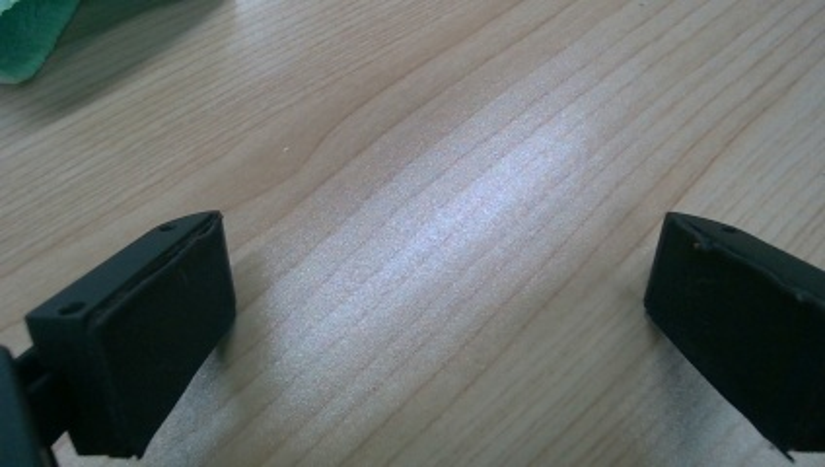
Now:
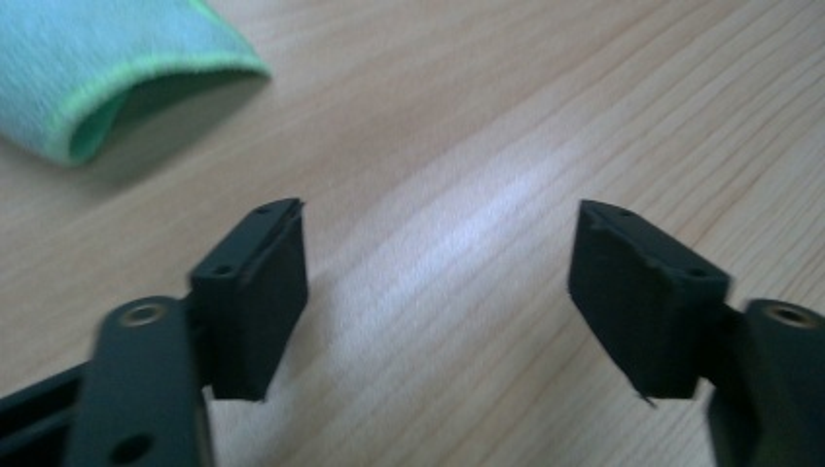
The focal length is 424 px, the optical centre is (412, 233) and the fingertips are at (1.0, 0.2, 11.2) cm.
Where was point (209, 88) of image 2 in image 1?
[164, 4]
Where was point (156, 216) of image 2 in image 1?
[102, 140]
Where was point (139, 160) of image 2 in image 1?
[85, 81]
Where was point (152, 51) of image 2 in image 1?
out of view
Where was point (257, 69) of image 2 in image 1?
out of view
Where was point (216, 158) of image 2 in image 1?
[170, 77]
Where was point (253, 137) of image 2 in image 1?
[211, 55]
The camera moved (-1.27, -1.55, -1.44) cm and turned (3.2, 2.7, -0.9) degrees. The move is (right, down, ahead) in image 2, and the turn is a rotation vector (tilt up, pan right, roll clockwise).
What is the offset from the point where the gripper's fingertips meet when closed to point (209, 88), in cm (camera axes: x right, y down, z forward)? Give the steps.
Match in image 1: (164, 4)
Lens distortion: small
Corrected for the turn = (164, 4) rotated by (-3.2, -2.7, 0.9) degrees = (148, 24)
Disparity in y = 24 - 88 = -64 px
Pixels from centre = 24 - 233 = -209 px
Depth = (focal length * move down - pixels from centre * move ahead) / disparity = (424 * (-1.55) - (-209) * (-1.44)) / (-64) = (-657.2 - 300.96) / (-64) = -958.16 / (-64) = 15.0 cm
Right of the camera = (x - centre x) * depth / focal length = (209 - 412) * 15.0 / 424 = -7.2 cm
Down from the camera = (y - centre y) * depth / focal length = (88 - 233) * 15.0 / 424 = -5.1 cm
Offset = (right, down, depth) - fingertips = (-7.2, -5.1, 15.0) - (1.0, 0.2, 11.2) = (-8.2, -5.3, 3.8) cm
Between the fingers? no
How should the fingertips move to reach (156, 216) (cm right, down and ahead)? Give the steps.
Match in image 1: (102, 140)
Lens distortion: small
Corrected for the turn = (102, 140) rotated by (-3.2, -2.7, 0.9) degrees = (75, 157)
Disparity in x = 75 - 156 = -81 px
Pixels from centre = 75 - 412 = -337 px
Depth = (focal length * move right - pixels from centre * move ahead) / disparity = (424 * (-1.27) - (-337) * (-1.44)) / (-81) = (-538.48 - 485.28) / (-81) = -1023.76 / (-81) = 12.6 cm
Right of the camera = (x - centre x) * depth / focal length = (156 - 412) * 12.6 / 424 = -7.6 cm
Down from the camera = (y - centre y) * depth / focal length = (216 - 233) * 12.6 / 424 = -0.5 cm
Offset = (right, down, depth) - fingertips = (-7.6, -0.5, 12.6) - (1.0, 0.2, 11.2) = (-8.6, -0.7, 1.4) cm
Between the fingers? no
